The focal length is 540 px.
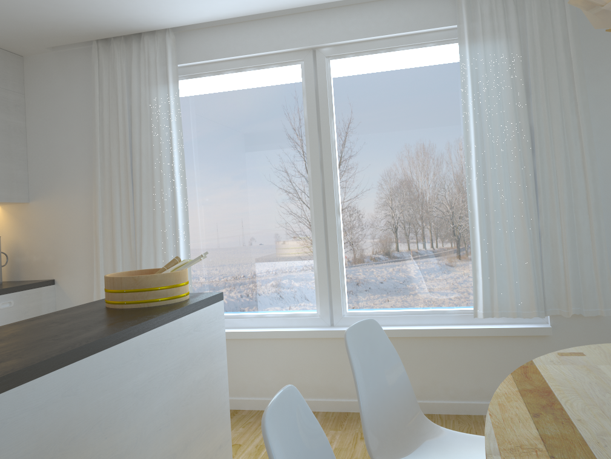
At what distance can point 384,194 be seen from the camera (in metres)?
3.61

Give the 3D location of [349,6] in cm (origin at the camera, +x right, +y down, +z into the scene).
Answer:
(29, -150, 353)

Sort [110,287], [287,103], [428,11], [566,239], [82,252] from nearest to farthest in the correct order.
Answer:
1. [110,287]
2. [566,239]
3. [428,11]
4. [287,103]
5. [82,252]

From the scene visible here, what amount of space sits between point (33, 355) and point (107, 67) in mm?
2929

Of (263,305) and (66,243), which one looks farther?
(66,243)

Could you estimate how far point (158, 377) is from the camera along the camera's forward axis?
205cm

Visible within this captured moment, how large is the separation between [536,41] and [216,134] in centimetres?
221

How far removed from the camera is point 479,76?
331 centimetres

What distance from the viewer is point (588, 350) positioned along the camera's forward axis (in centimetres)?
205

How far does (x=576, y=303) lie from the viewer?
3.15m

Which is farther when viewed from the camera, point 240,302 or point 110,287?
point 240,302

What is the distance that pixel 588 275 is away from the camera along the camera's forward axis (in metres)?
3.18

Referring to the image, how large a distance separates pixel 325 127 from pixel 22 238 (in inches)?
99.2

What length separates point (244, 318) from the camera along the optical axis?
3853mm

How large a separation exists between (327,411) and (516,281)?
149 cm

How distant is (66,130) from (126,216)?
0.87m

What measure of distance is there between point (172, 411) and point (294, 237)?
5.91ft

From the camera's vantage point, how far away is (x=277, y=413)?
1.18 metres

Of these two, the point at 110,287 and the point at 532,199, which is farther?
the point at 532,199

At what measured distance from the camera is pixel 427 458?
6.16 ft

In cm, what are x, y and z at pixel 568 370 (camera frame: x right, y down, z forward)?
(88, 47, 182)

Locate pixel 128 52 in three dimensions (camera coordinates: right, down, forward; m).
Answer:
(-1.31, -1.31, 3.89)

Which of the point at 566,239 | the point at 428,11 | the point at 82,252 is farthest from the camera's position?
the point at 82,252
